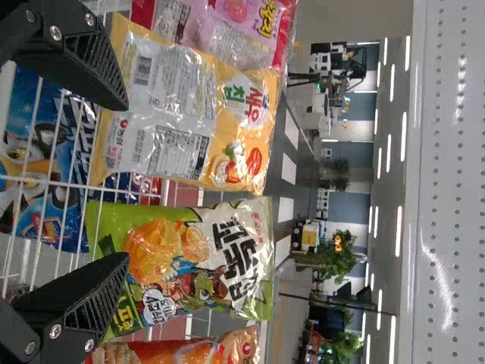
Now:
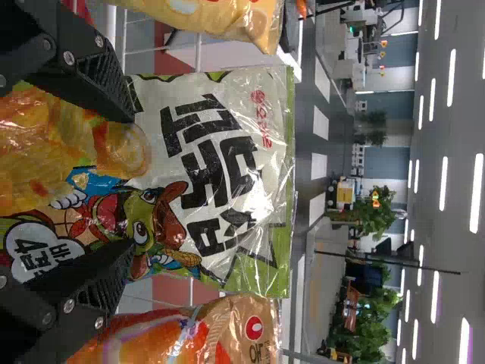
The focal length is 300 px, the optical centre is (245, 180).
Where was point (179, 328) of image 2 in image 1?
[209, 347]
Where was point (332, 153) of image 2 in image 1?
[298, 197]
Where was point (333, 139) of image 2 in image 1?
[300, 184]
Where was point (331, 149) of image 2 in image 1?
[298, 193]
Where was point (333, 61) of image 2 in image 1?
[301, 113]
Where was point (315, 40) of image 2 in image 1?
[286, 97]
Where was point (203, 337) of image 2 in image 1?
[221, 352]
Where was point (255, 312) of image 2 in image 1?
[246, 340]
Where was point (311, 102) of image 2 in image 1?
[280, 150]
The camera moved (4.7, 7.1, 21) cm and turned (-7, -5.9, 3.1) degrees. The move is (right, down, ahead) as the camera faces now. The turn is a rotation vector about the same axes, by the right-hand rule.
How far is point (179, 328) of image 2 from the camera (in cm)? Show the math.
Match in image 1: (209, 347)
Lens distortion: small
Without the rotation = (209, 347) rotated by (7, 5.9, -3.1) degrees = (249, 302)
Parallax in x = 249 - 179 = 70 px
Pixels from centre = 249 - 245 = 4 px
Depth = (focal length * move right - pixels from centre * move ahead) / parallax = (300 * 4.7 - 4 * 21) / 70 = (1410 - 84) / 70 = 1326 / 70 = 18.9 cm
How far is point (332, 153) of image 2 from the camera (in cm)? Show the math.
Match in image 1: (298, 197)
Lens distortion: small
Without the rotation = (298, 197) rotated by (7, 5.9, -3.1) degrees = (331, 156)
Parallax in y = 156 - 153 = 3 px, too small to triangulate
Depth ~ 677.1 cm
